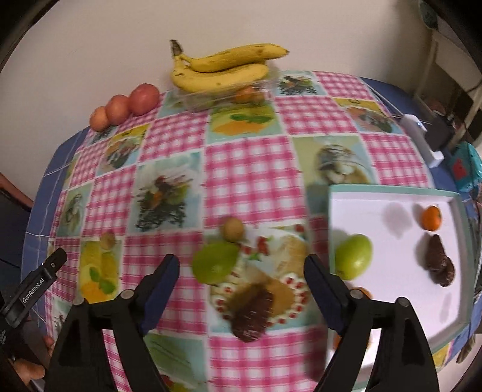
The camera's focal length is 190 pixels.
Between the surface at x=300, y=196 and the green pear-like fruit at pixel x=216, y=262, the lens is nearest to the green pear-like fruit at pixel x=216, y=262.
Measured from the camera, the white tray at pixel x=392, y=205 is 182 mm away.
The Euclidean distance from the surface at x=308, y=312 to the green pear-like fruit at pixel x=216, y=262 measures 108 mm.
Taking depth into account, the white tray at pixel x=392, y=205 and the surface at x=300, y=196 are 132 mm apart.
The real-world distance between the small tan round fruit at pixel x=232, y=229 and the surface at x=319, y=126 is approximately 200 mm.
The small tan round fruit at pixel x=232, y=229 lies at roughly 184 mm from the camera.
From where the picture was taken, the green apple at pixel x=354, y=256 is about 138 mm away.
